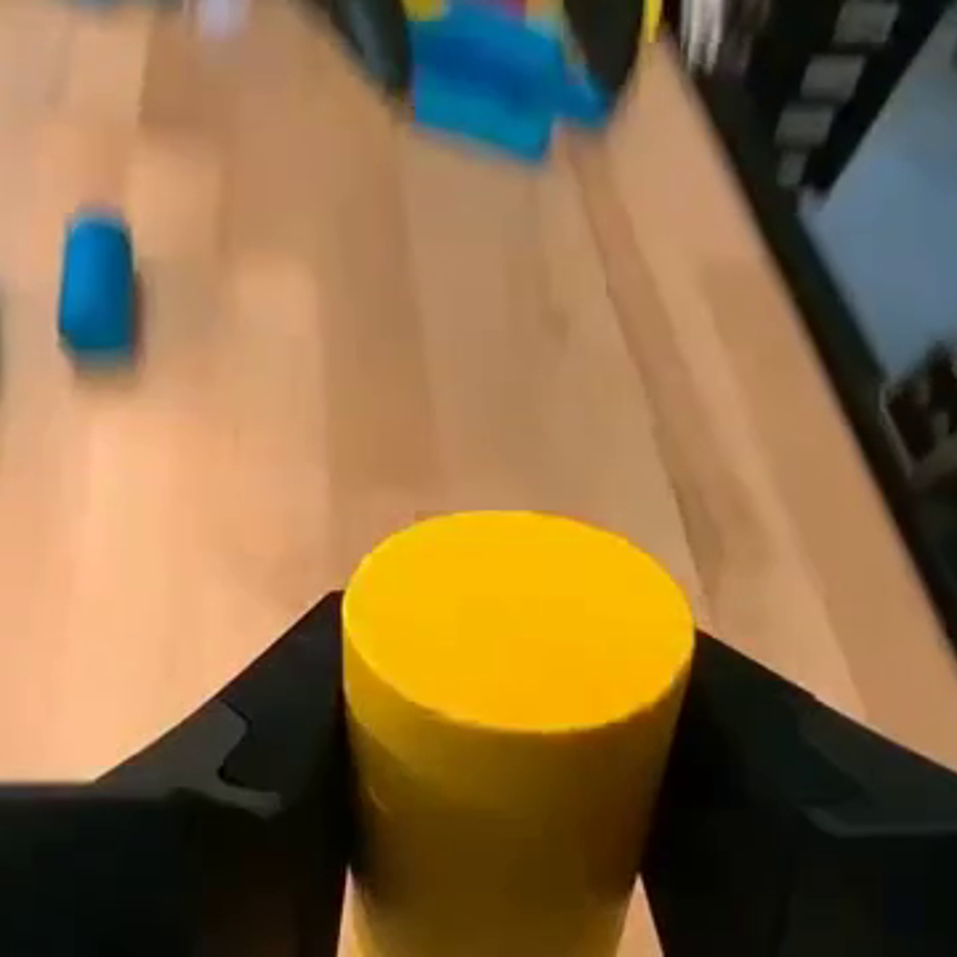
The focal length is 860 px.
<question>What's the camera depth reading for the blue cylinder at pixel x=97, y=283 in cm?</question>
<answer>35.4 centimeters.</answer>
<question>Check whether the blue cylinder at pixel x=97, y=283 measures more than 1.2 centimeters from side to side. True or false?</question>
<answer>True.</answer>
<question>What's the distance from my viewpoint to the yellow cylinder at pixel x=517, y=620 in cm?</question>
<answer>7.5 centimeters.</answer>
